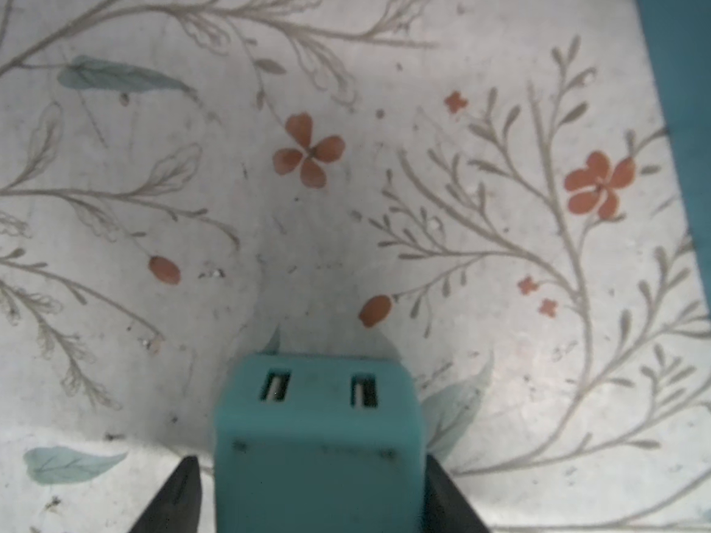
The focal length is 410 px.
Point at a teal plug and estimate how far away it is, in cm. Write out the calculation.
Position in the image: (318, 421)
Endpoints: (215, 482), (423, 482)
Apparent size = 423 - 215 = 208 px
True size ≈ 3.8 cm
Depth = focal length * true size / apparent size = 410 * 3.8 / 208 = 7.5 cm
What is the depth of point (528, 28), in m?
0.076
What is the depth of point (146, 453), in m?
0.110
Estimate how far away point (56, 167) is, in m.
0.093
